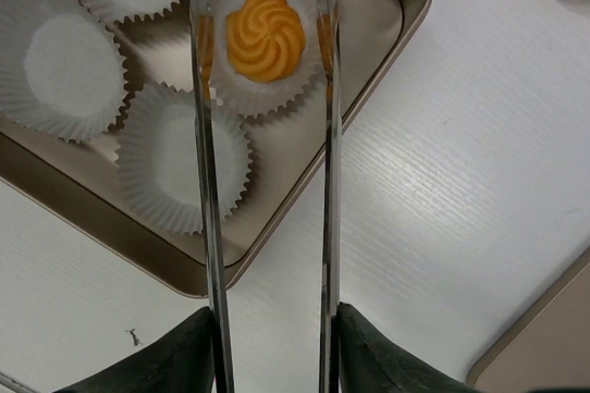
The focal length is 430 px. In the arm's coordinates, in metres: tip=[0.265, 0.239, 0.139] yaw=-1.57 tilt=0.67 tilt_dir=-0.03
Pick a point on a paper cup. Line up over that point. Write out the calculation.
Paper cup: at (46, 62)
Going straight down, the gripper lands at: (278, 253)
Gap right in the image ~ -0.121 m
Gap up in the image ~ 0.107 m
Image right, in the arm's axes = (cos(yaw), sin(yaw)) = (cos(-1.57), sin(-1.57)) = (0.001, -1.000)
Image up, in the arm's axes = (-sin(yaw), cos(yaw)) = (1.000, 0.001)
Move = gap right * image right + gap up * image up = -0.121 * (0.001, -1.000) + 0.107 * (1.000, 0.001) = (0.107, 0.121) m
New position = tip + move = (0.265, 0.239) + (0.107, 0.121) = (0.372, 0.360) m
Distance to move = sqrt(0.107**2 + 0.121**2) = 0.162 m
Lined up before the move (within 0.02 m)? 0.162 >= 0.02, so no
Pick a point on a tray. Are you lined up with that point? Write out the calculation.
Tray: at (68, 176)
Going straight down, the gripper lands at: (278, 253)
Gap right in the image ~ -0.119 m
Gap up in the image ~ 0.047 m
Image right, in the arm's axes = (cos(yaw), sin(yaw)) = (cos(-1.57), sin(-1.57)) = (0.001, -1.000)
Image up, in the arm's axes = (-sin(yaw), cos(yaw)) = (1.000, 0.001)
Move = gap right * image right + gap up * image up = -0.119 * (0.001, -1.000) + 0.047 * (1.000, 0.001) = (0.047, 0.119) m
New position = tip + move = (0.265, 0.239) + (0.047, 0.119) = (0.312, 0.358) m
Distance to move = sqrt(0.047**2 + 0.119**2) = 0.128 m
Lined up (within 0.02 m)? 0.128 >= 0.02, so no
